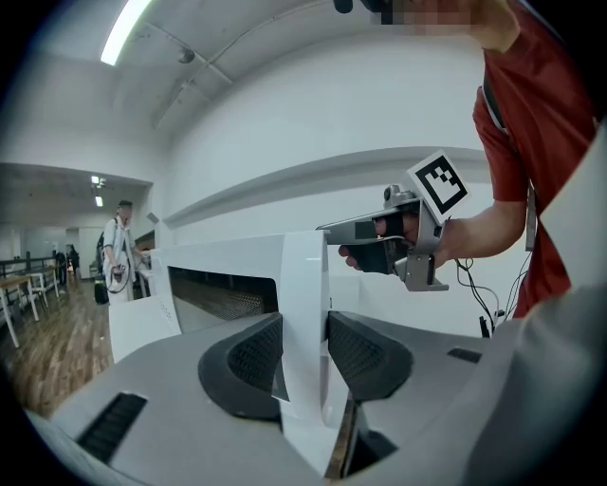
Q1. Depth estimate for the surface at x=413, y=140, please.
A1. 23.0 in.

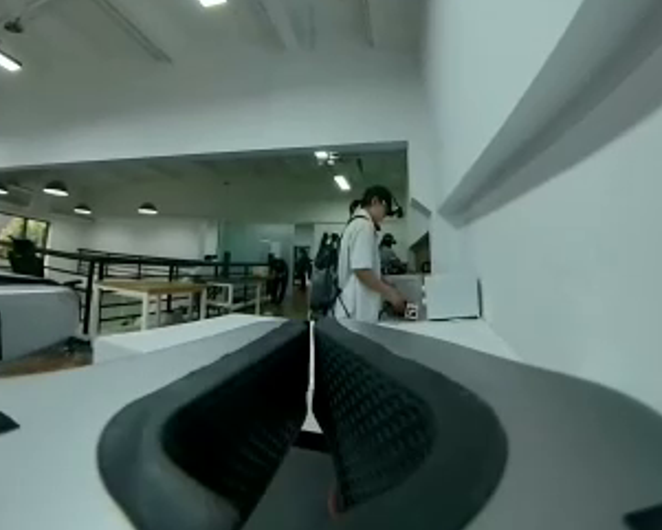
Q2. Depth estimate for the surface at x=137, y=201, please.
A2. 185.7 in.

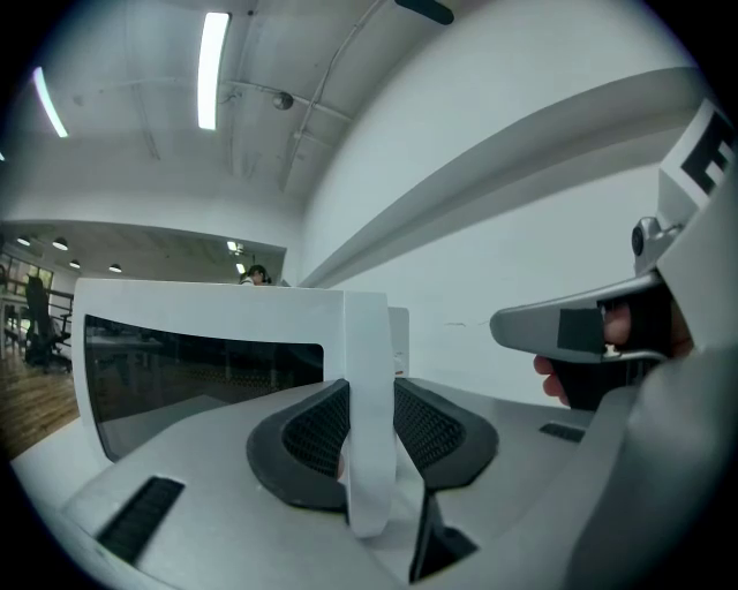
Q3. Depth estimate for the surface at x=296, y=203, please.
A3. 102.9 in.

